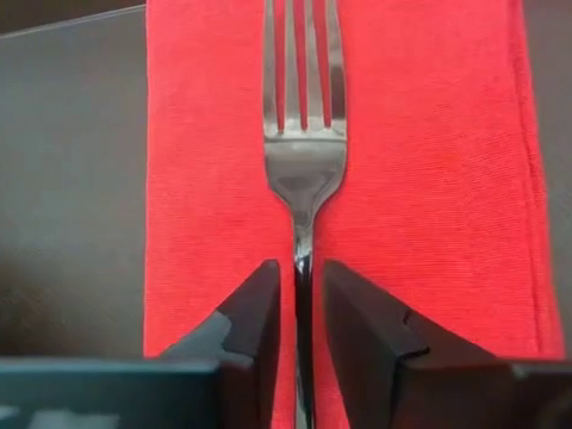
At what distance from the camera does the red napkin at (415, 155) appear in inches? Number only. 4.3
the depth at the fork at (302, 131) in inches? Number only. 4.5
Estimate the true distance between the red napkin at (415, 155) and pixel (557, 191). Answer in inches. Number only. 1.5
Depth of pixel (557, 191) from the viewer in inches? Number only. 4.1
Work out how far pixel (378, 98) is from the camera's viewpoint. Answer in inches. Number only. 4.5
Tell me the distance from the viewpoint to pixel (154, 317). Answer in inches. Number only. 4.7
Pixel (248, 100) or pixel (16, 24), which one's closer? pixel (248, 100)
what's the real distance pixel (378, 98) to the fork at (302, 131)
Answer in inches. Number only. 1.0
